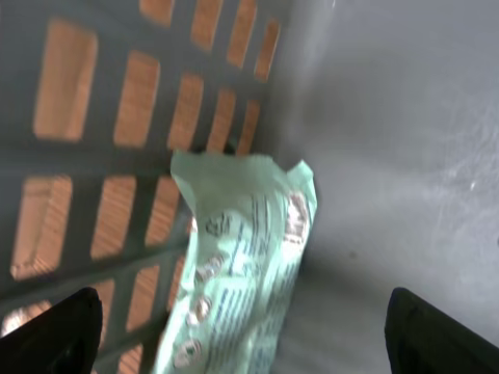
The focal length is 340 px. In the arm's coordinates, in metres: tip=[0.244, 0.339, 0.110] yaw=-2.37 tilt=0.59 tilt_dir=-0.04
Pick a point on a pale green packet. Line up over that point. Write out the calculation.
Pale green packet: pixel (252, 202)
Where the gripper would land: (298, 254)
Offset right in the picture ≈ -0.012 m
Offset up in the picture ≈ 0.025 m
Picture right, in the arm's axes = (cos(yaw), sin(yaw)) = (cos(-2.37), sin(-2.37)) = (-0.717, -0.697)
Picture up, in the arm's axes = (-sin(yaw), cos(yaw)) = (0.697, -0.717)
Move = offset right * picture right + offset up * picture up = -0.012 * (-0.717, -0.697) + 0.025 * (0.697, -0.717) = (0.026, -0.010) m
Target = tip + move = (0.244, 0.339) + (0.026, -0.010) = (0.270, 0.329) m
Length of the move = sqrt(0.026^2 + (-0.010)^2) = 0.028 m
Already lined up (within 0.02 m)? 0.028 >= 0.02, so no
